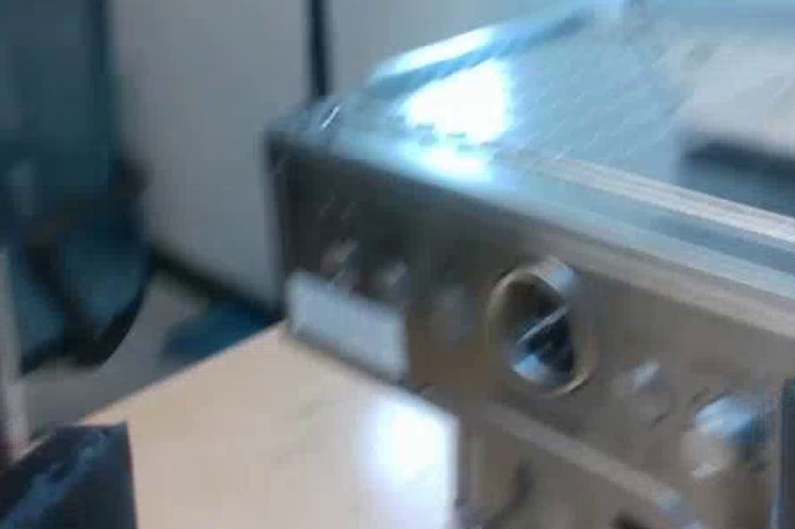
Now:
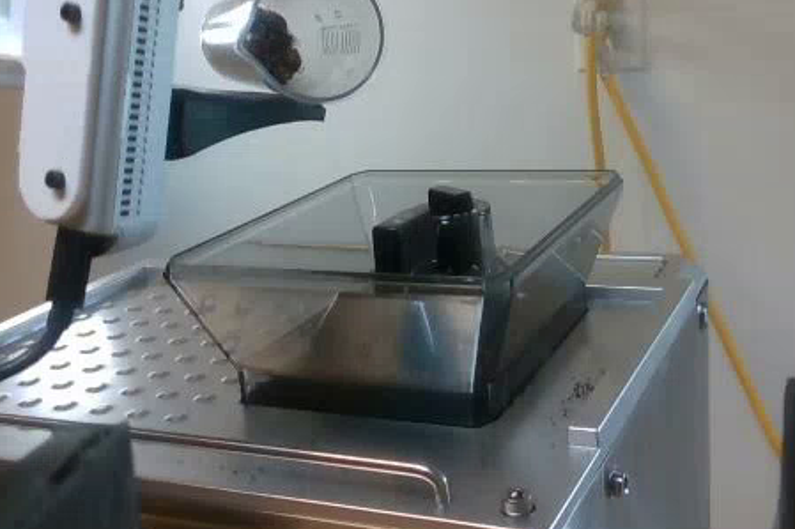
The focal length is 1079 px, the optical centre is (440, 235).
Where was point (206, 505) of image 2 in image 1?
[637, 261]
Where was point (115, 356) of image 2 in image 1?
[546, 94]
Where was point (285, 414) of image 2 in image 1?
[732, 182]
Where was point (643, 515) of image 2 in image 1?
out of view
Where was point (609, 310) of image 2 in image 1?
out of view
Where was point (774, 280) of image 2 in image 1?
out of view
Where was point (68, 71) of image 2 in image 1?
out of view
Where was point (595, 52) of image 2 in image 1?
out of view
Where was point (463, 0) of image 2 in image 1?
out of view
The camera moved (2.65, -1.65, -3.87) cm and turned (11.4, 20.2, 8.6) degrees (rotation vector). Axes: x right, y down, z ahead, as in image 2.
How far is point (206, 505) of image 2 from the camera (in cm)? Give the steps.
Match in image 1: (637, 261)
Lens distortion: small
With the camera's turn undone = (637, 261) rotated by (-11.4, -20.2, -8.6) degrees = (271, 479)
Parallax in x = 271 − 206 = 65 px
Pixels from centre = 271 − 440 = -169 px
Depth = (focal length × move right − pixels from centre × move ahead) ÷ parallax = (1079 × 2.65 − (-169) × (-3.87)) ÷ 65 = (2859.35 − 654.03) ÷ 65 = 2205.32 ÷ 65 = 33.9 cm
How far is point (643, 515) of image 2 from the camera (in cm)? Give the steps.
Match in image 1: out of view, so can't triangulate
Depth by eye ≈ 39.7 cm
